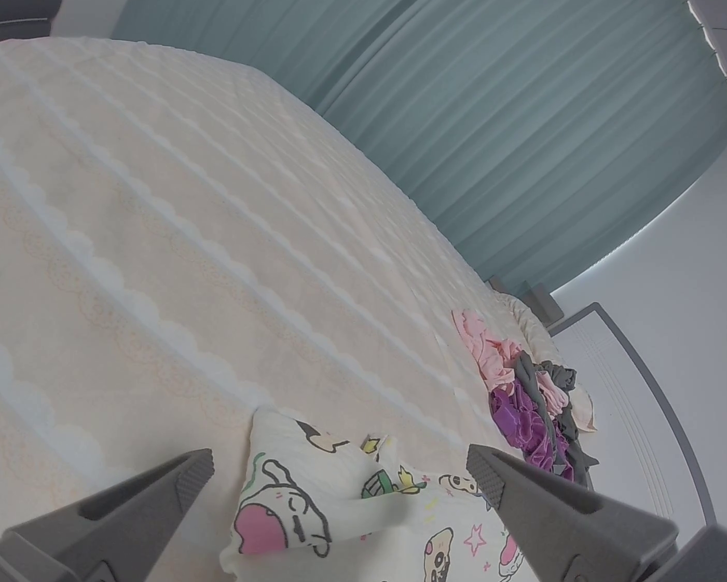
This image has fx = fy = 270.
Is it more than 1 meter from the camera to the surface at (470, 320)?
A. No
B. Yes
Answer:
A
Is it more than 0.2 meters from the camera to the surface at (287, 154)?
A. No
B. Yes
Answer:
B
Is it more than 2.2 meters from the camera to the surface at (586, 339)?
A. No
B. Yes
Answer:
A
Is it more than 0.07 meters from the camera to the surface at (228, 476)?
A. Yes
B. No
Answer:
A
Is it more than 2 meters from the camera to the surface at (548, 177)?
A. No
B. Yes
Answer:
A
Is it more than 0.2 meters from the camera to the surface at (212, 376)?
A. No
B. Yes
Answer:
A
